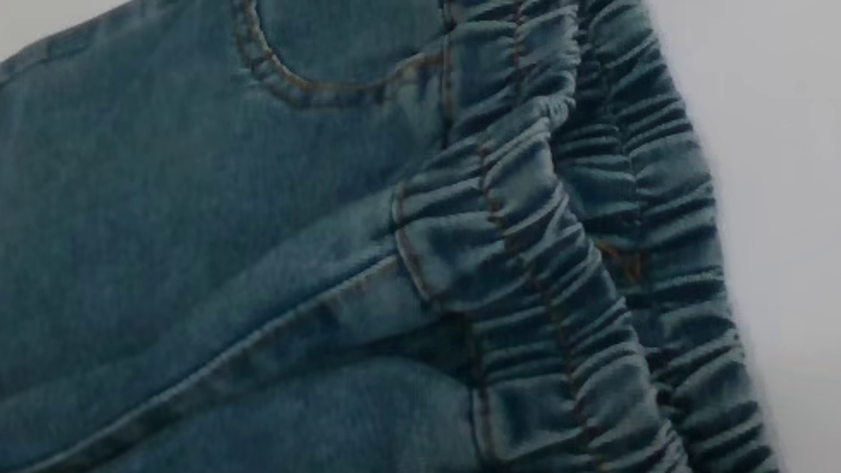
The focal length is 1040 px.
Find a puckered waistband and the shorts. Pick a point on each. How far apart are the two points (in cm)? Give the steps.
Puckered waistband: pixel (556, 227), depth ≈ 25.3 cm
Shorts: pixel (315, 258), depth ≈ 27.3 cm
Difference across the image ≈ 6.2 cm
Depth difference = 27.3 - 25.3 = 2.0 cm
Distance = sqrt(difference across the image^2 + depth difference^2) = sqrt(6.2^2 + 2.0^2) = 6.5 cm
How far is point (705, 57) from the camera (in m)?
0.28
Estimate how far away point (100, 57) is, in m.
0.39
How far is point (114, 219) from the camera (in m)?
0.35
